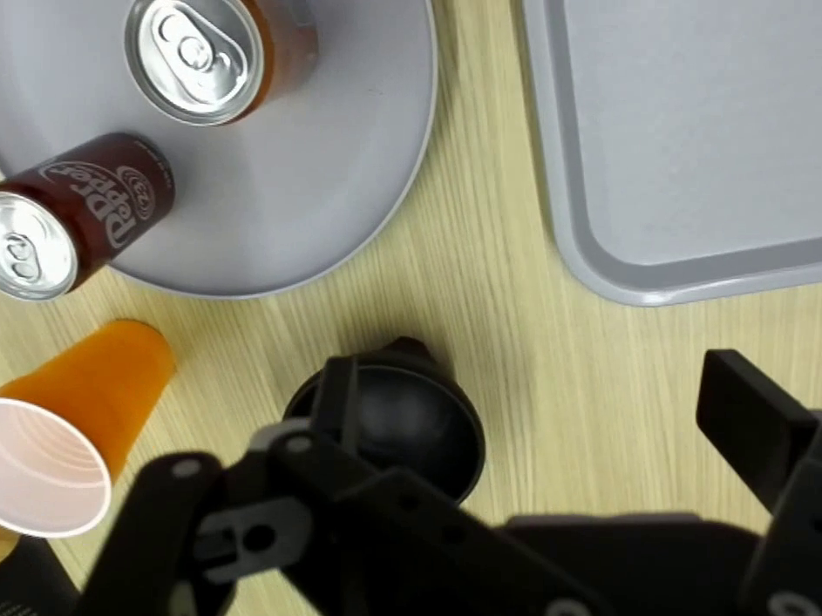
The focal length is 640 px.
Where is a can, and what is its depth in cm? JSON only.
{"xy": [52, 220], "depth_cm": 27.7}
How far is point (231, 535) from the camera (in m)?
0.113
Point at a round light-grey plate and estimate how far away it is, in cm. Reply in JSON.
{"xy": [293, 177], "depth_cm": 36.6}
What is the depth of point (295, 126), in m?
0.353
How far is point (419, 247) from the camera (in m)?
0.379
